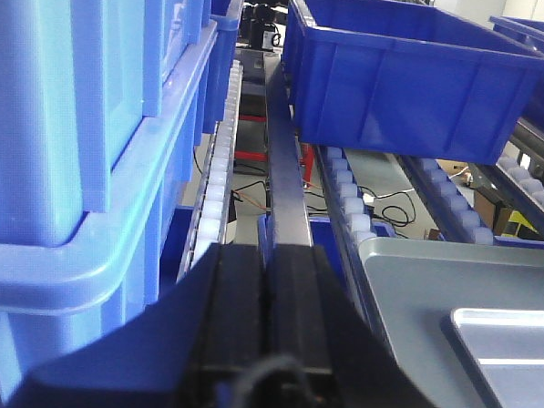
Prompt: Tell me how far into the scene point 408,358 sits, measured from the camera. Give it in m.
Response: Roughly 0.356 m

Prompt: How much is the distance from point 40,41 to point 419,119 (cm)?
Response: Roughly 58.8 cm

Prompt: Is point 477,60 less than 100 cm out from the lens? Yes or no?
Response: Yes

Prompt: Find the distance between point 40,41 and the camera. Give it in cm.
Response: Roughly 14.6 cm

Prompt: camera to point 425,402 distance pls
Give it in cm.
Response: Roughly 6.5 cm

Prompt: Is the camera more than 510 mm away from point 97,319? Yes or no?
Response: No

